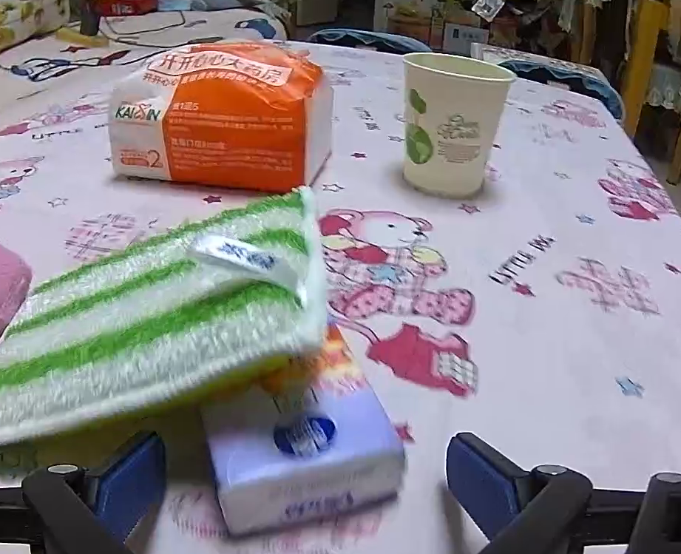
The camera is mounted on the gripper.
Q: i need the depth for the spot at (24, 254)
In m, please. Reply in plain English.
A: The camera is separated from the spot at (24, 254) by 0.233m.
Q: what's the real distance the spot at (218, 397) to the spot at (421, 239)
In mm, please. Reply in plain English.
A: In the real scene, the spot at (218, 397) and the spot at (421, 239) are separated by 167mm, point to point.
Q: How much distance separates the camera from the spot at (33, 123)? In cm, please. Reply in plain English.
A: The distance between the lens and the spot at (33, 123) is 40.7cm.
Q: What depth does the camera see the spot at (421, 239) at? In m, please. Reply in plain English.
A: The distance from the camera to the spot at (421, 239) is 0.273m.
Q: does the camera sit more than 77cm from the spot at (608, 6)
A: yes
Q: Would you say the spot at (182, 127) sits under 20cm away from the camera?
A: no
